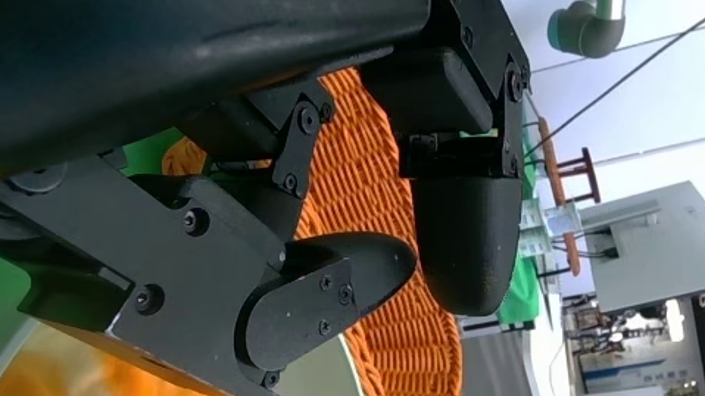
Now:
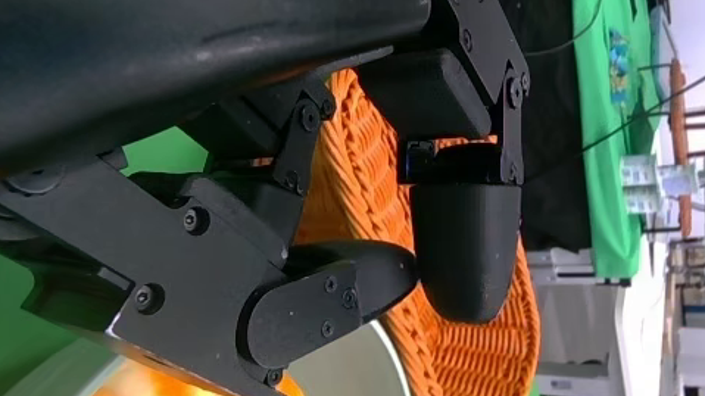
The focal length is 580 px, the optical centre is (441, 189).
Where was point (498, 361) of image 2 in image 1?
[424, 378]
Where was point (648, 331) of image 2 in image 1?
[556, 379]
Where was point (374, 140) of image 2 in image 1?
hidden
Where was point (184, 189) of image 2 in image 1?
on the gripper
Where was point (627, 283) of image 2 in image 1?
[531, 325]
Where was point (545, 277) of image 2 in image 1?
hidden
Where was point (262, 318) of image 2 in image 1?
on the gripper
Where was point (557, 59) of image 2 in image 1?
hidden
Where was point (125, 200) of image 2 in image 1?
on the gripper
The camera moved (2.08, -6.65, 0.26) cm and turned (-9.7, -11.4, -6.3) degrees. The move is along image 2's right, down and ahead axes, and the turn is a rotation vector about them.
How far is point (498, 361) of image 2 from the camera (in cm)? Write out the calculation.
Same point in image 1: (424, 378)
Lens distortion: small
Without the rotation = (424, 378) rotated by (9.7, 11.4, 6.3) degrees = (524, 279)
Disparity in y = 279 - 361 = -82 px
Pixels from centre = 279 - 189 = 90 px
Depth = (focal length * move down - pixels from centre * move ahead) / disparity = (580 * (-6.65) - 90 * 0.26) / (-82) = (-3857 - 23.4) / (-82) = -3880.4 / (-82) = 47.3 cm
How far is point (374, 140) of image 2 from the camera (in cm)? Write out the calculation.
Same point in image 1: hidden, so can't triangulate
Depth by eye ≈ 40.0 cm
